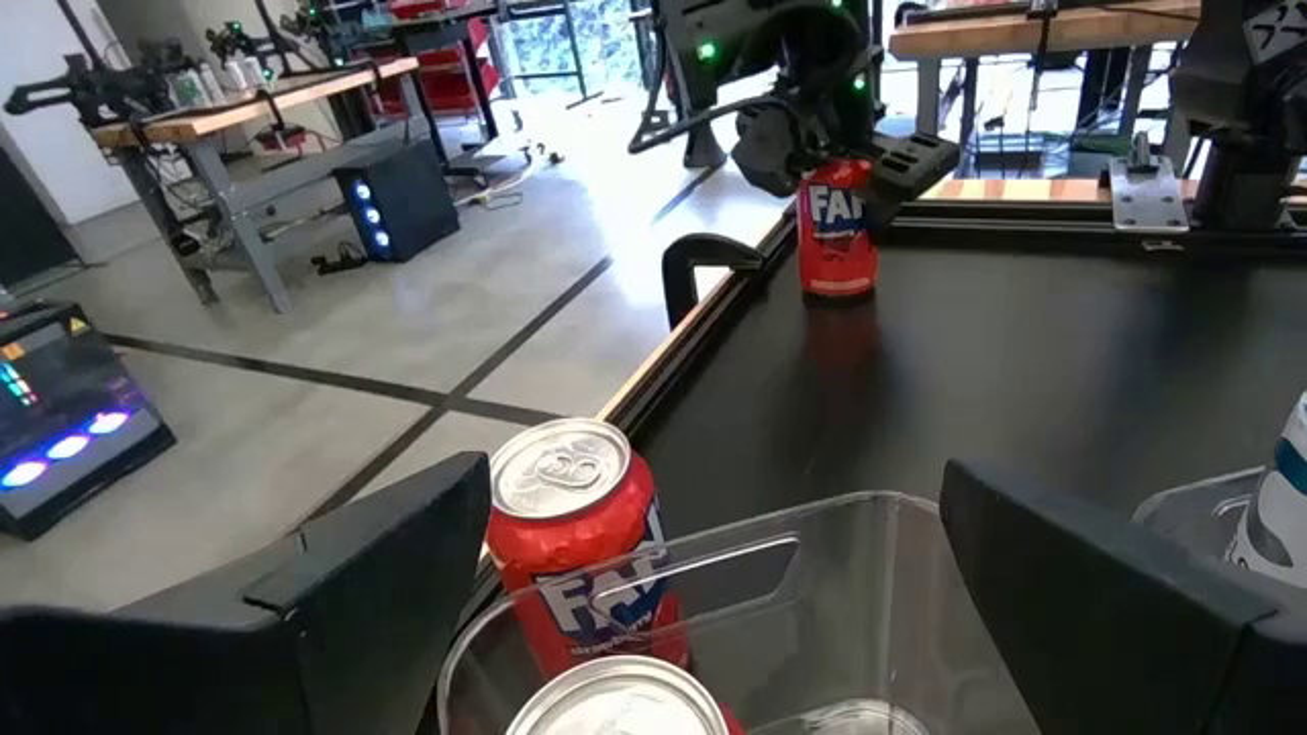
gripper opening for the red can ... 5.7 centimeters
